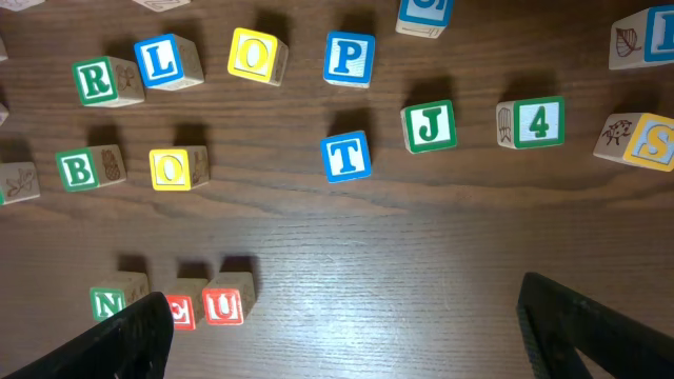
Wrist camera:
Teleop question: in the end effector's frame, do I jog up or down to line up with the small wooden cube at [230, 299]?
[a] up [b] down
b
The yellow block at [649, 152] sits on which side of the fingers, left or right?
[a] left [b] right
b
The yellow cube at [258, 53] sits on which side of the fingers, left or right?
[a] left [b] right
a
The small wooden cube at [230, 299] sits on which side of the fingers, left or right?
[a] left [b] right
a
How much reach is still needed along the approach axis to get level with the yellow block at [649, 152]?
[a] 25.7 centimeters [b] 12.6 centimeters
b
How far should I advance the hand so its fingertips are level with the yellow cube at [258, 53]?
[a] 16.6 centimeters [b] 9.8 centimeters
a
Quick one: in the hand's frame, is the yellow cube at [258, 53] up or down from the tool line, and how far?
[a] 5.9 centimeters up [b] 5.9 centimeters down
a
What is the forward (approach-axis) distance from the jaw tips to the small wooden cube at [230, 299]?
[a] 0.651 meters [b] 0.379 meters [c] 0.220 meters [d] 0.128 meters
d
